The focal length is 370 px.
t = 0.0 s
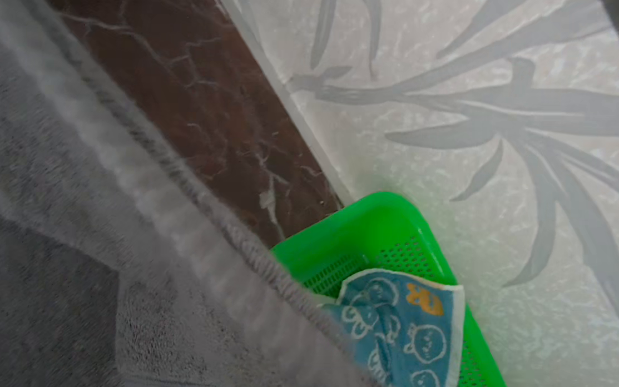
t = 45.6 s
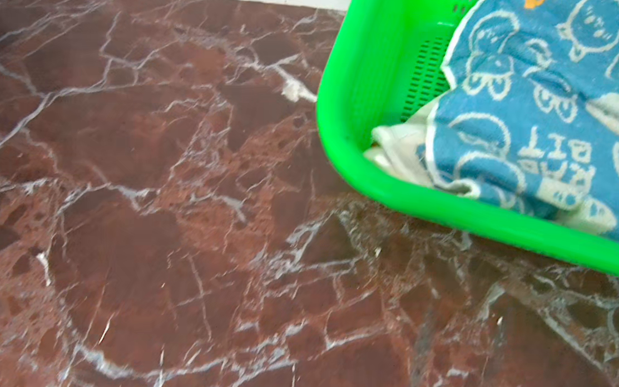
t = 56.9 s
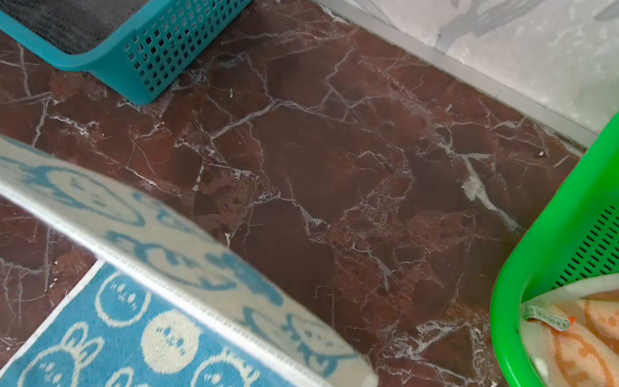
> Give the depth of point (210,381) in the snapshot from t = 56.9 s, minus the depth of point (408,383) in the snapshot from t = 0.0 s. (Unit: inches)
-4.7 inches
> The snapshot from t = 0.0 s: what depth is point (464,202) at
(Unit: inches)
17.9 inches
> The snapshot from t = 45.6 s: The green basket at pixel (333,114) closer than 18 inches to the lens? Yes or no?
Yes
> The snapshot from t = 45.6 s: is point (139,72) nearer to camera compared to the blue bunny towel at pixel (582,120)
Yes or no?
No
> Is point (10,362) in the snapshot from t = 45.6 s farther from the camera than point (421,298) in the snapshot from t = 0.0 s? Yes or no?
No
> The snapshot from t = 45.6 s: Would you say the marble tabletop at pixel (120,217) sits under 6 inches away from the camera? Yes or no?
No
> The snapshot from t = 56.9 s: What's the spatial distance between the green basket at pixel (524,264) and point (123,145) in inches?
15.8 inches
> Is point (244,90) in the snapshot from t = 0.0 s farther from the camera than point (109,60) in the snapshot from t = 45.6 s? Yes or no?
Yes
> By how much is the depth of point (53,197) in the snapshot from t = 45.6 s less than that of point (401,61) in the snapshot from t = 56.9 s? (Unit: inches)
3.4 inches
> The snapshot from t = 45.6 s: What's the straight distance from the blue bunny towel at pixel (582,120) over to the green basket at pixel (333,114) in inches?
8.3 inches
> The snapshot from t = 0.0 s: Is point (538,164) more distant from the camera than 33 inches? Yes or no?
No
